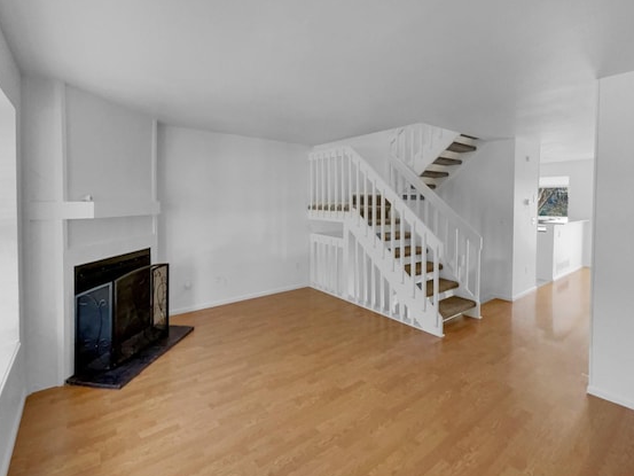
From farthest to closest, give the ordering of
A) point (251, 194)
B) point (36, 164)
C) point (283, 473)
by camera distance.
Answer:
point (251, 194) > point (36, 164) > point (283, 473)

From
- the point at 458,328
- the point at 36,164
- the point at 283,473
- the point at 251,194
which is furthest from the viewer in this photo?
the point at 251,194

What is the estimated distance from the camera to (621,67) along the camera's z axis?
2.09m

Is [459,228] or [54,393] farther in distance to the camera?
[459,228]

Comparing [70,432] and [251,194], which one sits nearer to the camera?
[70,432]

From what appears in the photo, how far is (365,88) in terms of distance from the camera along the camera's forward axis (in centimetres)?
253

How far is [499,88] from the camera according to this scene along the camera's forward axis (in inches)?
98.8

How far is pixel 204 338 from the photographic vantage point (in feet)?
10.7

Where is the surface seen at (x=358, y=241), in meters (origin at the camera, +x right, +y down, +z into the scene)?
(0.53, 0.04, 4.20)

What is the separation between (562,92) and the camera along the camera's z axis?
2592 millimetres

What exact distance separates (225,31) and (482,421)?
271 cm

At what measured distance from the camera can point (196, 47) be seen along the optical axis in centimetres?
184

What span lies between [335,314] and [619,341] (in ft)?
8.34

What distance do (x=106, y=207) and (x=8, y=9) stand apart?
1.41 metres

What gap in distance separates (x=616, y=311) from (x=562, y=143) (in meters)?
3.54

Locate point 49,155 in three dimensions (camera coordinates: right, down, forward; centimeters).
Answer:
(-194, -60, 232)

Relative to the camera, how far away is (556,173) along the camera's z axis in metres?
7.33

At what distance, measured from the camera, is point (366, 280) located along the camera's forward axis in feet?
13.9

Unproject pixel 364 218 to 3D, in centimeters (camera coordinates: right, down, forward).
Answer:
(60, -26, 419)

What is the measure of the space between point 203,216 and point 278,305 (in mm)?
1512

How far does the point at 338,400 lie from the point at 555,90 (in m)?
2.86

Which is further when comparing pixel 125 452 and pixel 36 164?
pixel 36 164

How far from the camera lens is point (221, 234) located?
4300 millimetres
